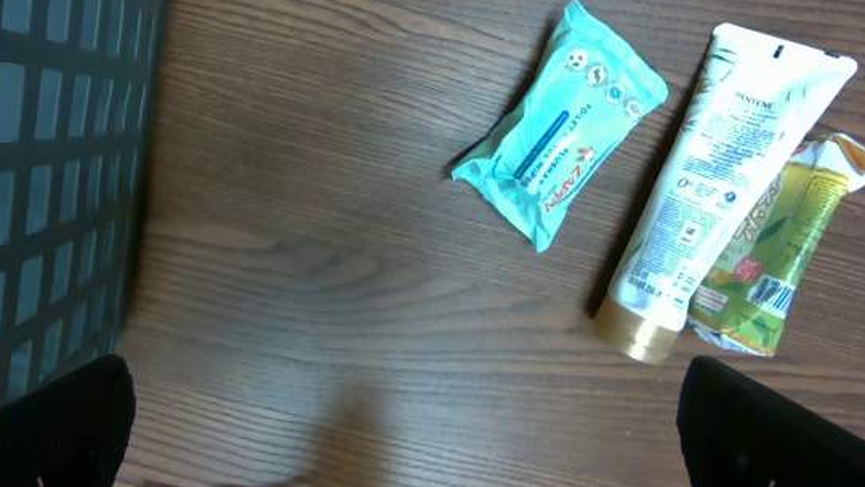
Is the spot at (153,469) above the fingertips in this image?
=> No.
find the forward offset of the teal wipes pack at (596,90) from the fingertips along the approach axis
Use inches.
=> Approximately 9.1 inches.
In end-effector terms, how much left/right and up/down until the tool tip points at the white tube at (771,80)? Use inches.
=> Move the gripper 8.8 inches to the right and 0.1 inches up.
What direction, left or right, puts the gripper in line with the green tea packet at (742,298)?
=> I'm going with right.
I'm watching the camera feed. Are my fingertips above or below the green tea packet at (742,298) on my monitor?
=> The fingertips appear below the green tea packet at (742,298) in the picture.
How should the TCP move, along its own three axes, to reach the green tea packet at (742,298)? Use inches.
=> Measured from the fingertips in the gripper's own frame, the green tea packet at (742,298) lies 8.0 inches to the right, 4.4 inches down and 7.0 inches forward.
